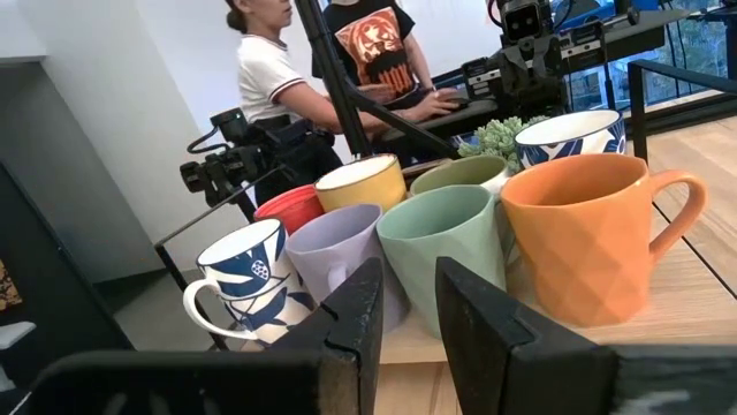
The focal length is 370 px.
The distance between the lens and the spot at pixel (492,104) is 104.9 cm.
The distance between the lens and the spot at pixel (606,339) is 24.1 cm.
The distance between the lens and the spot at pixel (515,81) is 49.9 cm.
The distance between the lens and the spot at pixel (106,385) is 3.6 cm.
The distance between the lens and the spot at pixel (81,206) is 350.4 cm.
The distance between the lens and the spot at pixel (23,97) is 308.5 cm.
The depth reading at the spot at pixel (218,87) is 289.6 cm.
